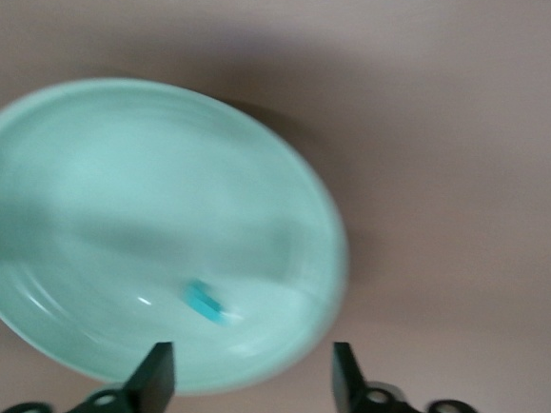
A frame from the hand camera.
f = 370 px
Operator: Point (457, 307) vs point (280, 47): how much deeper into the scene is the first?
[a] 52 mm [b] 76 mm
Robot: b
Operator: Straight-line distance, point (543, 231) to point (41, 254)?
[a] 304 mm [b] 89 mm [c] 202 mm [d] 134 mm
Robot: a
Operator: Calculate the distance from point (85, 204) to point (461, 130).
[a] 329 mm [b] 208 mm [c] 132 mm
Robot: b
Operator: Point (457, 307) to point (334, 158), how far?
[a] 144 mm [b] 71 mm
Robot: a
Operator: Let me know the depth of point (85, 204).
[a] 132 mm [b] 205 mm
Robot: b
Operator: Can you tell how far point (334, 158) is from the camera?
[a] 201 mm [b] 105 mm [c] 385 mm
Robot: a
